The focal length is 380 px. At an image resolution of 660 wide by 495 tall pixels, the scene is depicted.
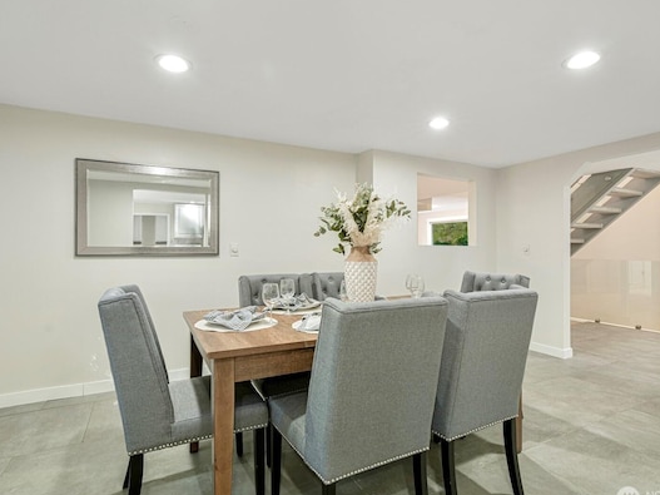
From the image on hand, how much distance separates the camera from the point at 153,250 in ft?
10.4

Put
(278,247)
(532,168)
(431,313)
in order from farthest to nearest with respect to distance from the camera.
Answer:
(532,168), (278,247), (431,313)

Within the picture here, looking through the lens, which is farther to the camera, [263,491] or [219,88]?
[219,88]

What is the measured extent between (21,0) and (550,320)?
490 cm

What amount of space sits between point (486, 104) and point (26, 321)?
12.2 ft

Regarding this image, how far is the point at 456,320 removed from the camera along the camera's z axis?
5.15 ft

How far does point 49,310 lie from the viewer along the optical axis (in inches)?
113

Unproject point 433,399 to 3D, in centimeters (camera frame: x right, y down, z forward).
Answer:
(41, 60, 148)

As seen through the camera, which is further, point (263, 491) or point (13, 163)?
point (13, 163)

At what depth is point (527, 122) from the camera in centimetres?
308

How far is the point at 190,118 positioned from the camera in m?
3.02

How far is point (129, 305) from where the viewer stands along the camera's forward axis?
1.43 metres

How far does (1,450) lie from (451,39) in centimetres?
332

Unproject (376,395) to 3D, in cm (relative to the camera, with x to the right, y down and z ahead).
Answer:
(17, 53, 134)

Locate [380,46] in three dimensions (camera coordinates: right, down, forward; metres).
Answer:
(0.26, -1.03, 1.95)

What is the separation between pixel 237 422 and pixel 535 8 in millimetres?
2191

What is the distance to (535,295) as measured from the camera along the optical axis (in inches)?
67.8

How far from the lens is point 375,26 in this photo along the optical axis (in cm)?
177

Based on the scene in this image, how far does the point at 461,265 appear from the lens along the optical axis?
15.0 feet

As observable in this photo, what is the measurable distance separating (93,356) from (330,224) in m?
2.28

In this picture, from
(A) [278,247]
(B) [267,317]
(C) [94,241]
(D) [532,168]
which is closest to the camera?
(B) [267,317]

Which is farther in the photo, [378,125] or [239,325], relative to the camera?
[378,125]

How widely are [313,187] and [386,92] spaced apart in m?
1.58
